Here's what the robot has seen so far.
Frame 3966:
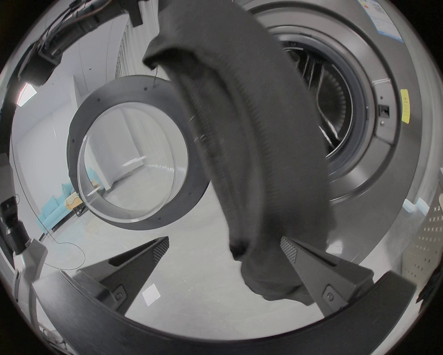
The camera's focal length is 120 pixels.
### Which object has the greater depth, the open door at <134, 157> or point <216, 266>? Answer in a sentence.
Of the open door at <134, 157> and point <216, 266>, the one sitting further away is point <216, 266>.

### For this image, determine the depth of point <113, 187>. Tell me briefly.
Point <113, 187> lies at roughly 0.265 m from the camera.

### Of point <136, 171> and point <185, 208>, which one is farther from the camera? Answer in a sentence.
Of point <185, 208> and point <136, 171>, the one farther from the camera is point <185, 208>.

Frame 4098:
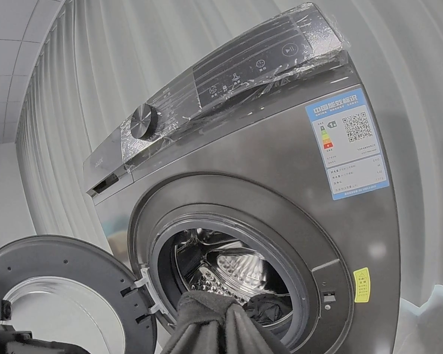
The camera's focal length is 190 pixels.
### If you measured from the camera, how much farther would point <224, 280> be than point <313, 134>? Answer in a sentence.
Relative to the camera, point <224, 280> is deeper than point <313, 134> by 0.446 m.

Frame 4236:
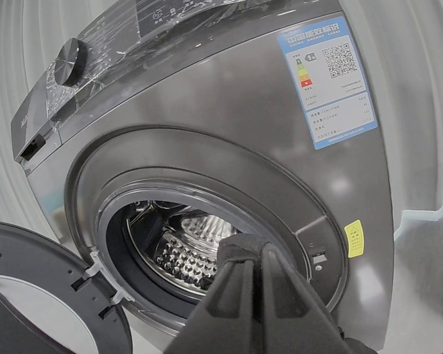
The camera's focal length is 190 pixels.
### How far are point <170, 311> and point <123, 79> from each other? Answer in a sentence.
Point <123, 79> lies at a distance from point <170, 311> of about 0.419 m.

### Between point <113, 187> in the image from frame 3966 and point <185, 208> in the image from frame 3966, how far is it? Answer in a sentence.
The segment joining point <185, 208> in the image from frame 3966 and point <113, 187> in the image from frame 3966 has a length of 0.222 m.

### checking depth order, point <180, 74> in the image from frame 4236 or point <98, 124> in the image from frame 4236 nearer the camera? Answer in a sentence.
Checking point <180, 74> in the image from frame 4236 against point <98, 124> in the image from frame 4236, the one with less depth is point <180, 74> in the image from frame 4236.

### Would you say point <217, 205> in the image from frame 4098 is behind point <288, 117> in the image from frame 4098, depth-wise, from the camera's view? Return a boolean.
true

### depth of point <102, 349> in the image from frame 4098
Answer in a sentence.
The image puts point <102, 349> in the image from frame 4098 at a depth of 0.245 m.

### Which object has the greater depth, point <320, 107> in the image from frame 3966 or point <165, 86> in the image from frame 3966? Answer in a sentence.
From the camera's viewpoint, the farther of point <320, 107> in the image from frame 3966 and point <165, 86> in the image from frame 3966 is point <320, 107> in the image from frame 3966.

